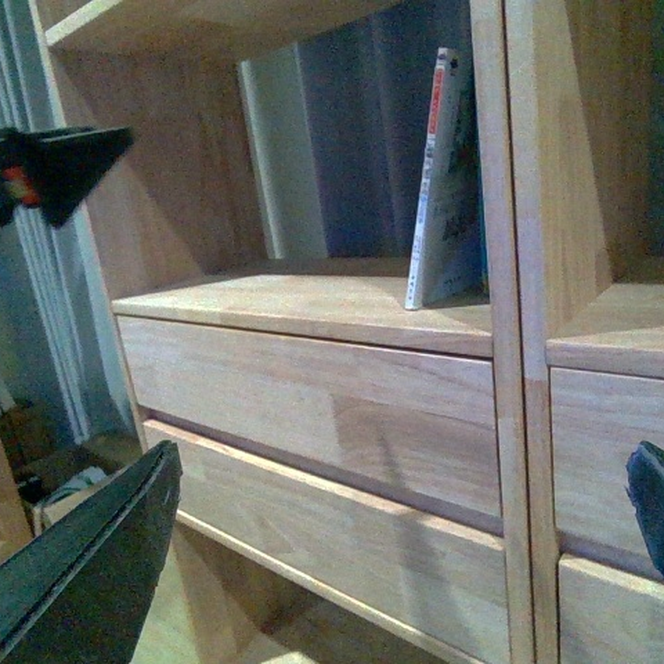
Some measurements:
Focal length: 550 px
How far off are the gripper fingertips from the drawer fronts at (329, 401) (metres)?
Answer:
0.439 m
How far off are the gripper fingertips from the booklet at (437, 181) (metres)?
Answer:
0.378 m
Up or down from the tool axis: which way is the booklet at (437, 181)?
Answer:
down
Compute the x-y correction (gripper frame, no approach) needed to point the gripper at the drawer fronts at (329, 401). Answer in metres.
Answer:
left 0.034 m / down 0.252 m
